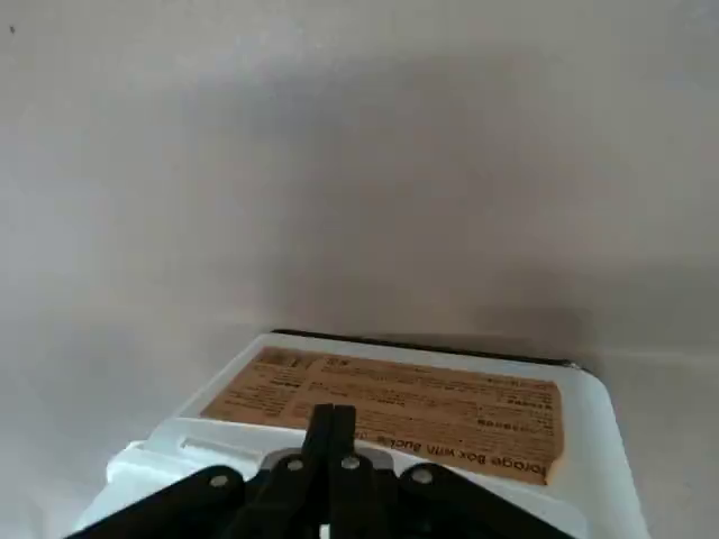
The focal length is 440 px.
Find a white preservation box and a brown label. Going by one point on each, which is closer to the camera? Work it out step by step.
White preservation box: at (590, 500), depth ≈ 14.1 cm
Brown label: at (483, 423), depth ≈ 17.9 cm
Compare the depths: 14.1 < 17.9
Closer: white preservation box
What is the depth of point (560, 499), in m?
0.142
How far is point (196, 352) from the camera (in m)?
0.312
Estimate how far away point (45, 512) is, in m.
0.576
